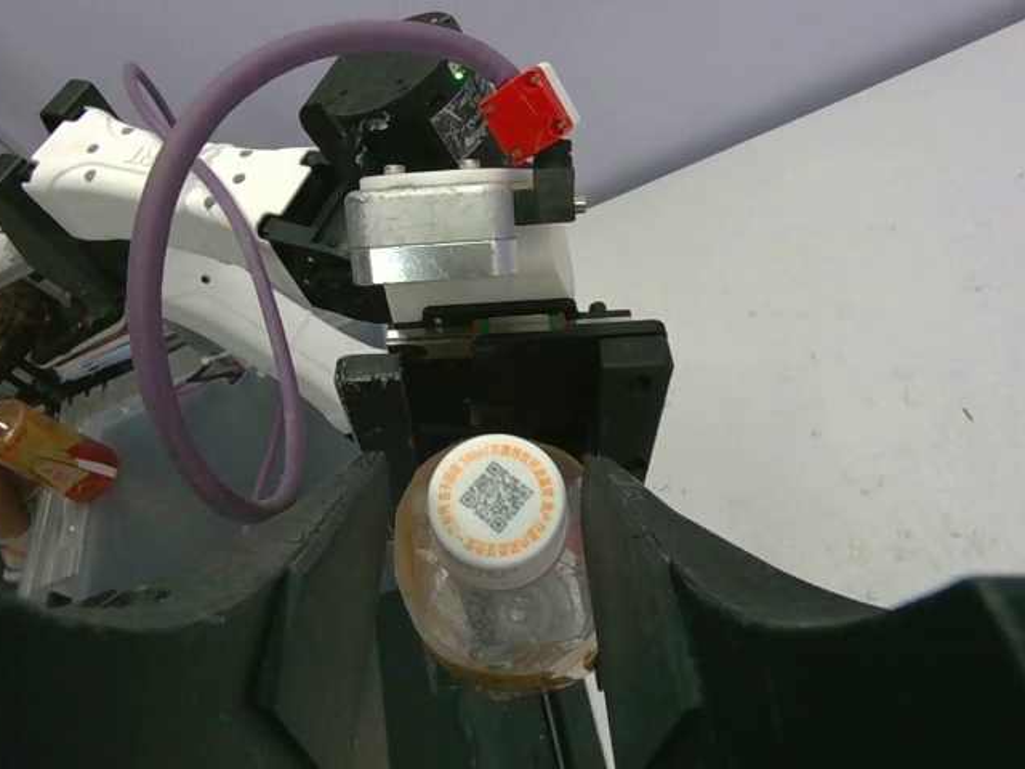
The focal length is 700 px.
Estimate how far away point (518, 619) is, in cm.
16.7
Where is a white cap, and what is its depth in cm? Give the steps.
Pixel: (494, 492)
Edges: (493, 434), (500, 588)
Size in pixels = √((500 − 493)² + (588 − 434)²) = 154 px
Actual size ≈ 3.2 cm
Depth = focal length × actual size ÷ size in pixels = 700 × 3.2 ÷ 154 = 14.5 cm
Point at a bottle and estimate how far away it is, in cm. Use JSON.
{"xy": [489, 564], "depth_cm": 13.9}
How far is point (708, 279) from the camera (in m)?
0.693
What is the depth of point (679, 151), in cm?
79.2
